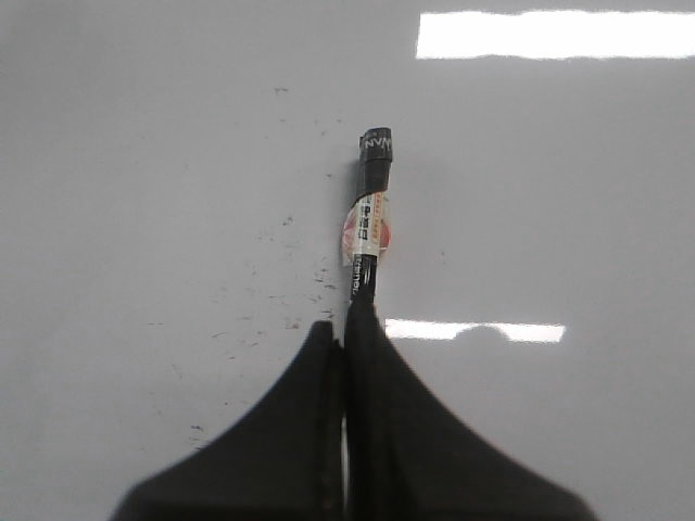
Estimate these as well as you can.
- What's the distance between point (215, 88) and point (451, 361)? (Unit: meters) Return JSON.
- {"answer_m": 0.237}
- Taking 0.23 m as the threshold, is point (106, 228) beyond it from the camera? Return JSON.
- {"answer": true}
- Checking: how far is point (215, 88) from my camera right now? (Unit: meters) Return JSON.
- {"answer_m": 0.363}
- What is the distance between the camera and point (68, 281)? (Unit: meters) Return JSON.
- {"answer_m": 0.334}
